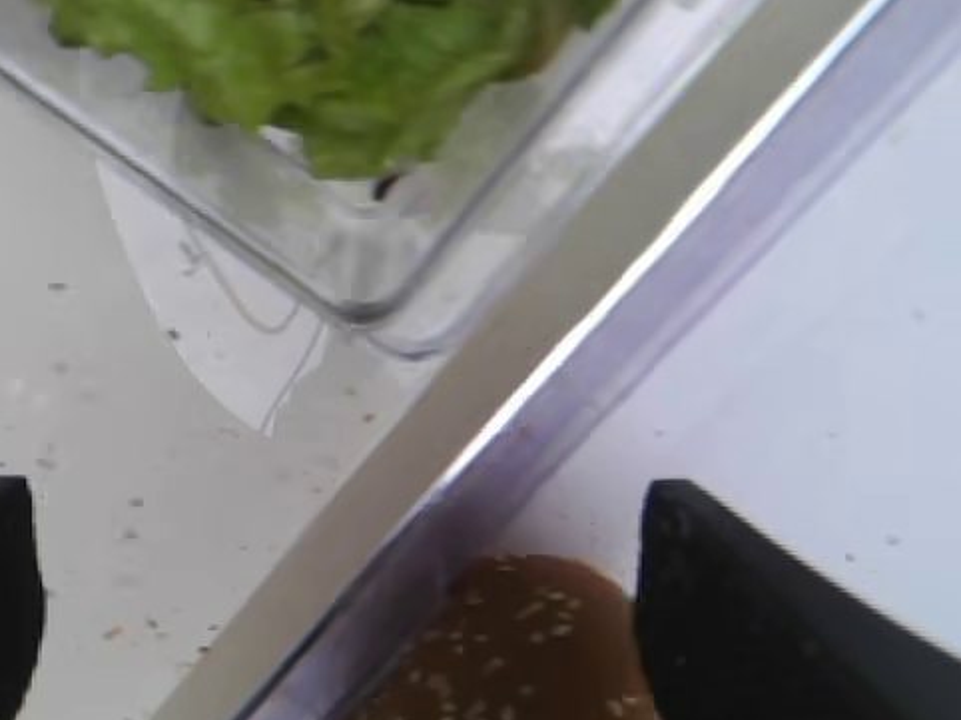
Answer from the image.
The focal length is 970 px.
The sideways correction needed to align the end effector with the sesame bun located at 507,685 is 0.029 m right.
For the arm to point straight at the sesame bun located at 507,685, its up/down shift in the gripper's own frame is 0.053 m down.
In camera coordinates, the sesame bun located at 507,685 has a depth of 0.170 m.
